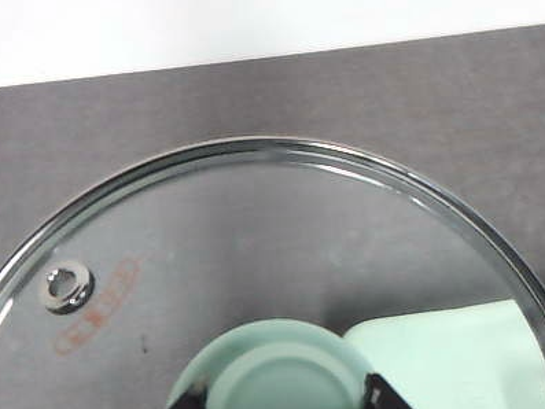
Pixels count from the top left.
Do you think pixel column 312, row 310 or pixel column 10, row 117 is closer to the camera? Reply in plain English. Pixel column 312, row 310 and pixel column 10, row 117 differ in depth, and the closer of them is pixel column 312, row 310.
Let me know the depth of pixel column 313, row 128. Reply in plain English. From the lens, pixel column 313, row 128 is about 606 mm away.
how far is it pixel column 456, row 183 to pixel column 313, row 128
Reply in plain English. Straight-line distance, pixel column 456, row 183 to pixel column 313, row 128: 144 mm.
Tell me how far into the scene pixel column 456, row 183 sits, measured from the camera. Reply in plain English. Pixel column 456, row 183 has a depth from the camera of 577 mm.
